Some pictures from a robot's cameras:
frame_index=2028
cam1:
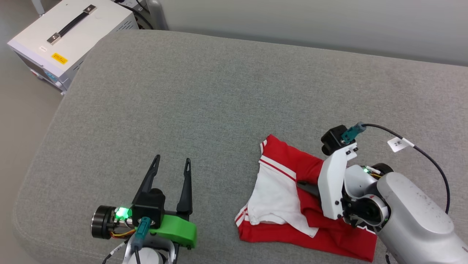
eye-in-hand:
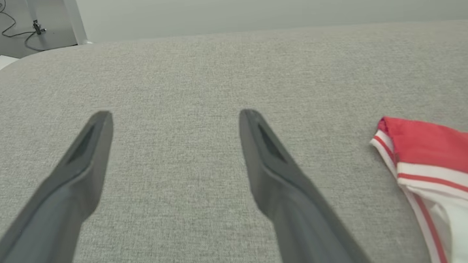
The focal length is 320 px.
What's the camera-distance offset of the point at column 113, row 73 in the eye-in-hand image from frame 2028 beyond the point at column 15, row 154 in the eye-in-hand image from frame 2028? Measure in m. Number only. 0.088
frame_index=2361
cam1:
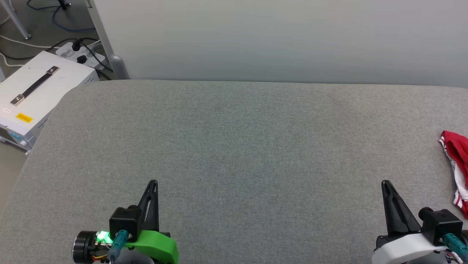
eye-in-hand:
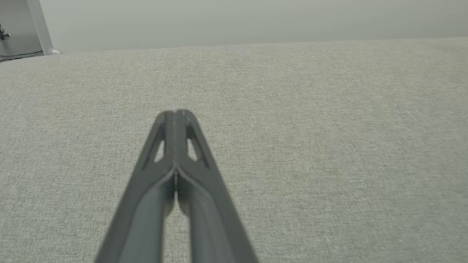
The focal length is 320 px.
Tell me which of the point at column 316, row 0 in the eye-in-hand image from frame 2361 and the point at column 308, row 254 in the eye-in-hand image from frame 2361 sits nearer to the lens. point at column 308, row 254 in the eye-in-hand image from frame 2361
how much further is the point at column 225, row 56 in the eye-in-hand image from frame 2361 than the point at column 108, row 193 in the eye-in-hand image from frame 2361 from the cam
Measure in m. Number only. 0.168
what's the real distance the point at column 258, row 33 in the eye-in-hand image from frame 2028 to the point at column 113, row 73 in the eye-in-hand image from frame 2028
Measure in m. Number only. 0.185
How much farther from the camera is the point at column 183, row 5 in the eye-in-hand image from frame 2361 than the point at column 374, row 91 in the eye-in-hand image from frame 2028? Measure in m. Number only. 0.276
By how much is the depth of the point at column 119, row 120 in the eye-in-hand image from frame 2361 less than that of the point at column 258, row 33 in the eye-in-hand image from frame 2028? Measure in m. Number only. 0.111
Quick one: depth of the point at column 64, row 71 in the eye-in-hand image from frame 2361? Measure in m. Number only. 0.363
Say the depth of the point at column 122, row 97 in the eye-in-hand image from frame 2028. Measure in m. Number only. 0.296
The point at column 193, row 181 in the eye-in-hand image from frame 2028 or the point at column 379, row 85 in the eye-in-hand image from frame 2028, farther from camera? point at column 379, row 85 in the eye-in-hand image from frame 2028
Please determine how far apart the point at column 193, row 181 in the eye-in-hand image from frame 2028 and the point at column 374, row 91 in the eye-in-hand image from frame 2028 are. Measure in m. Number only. 0.177
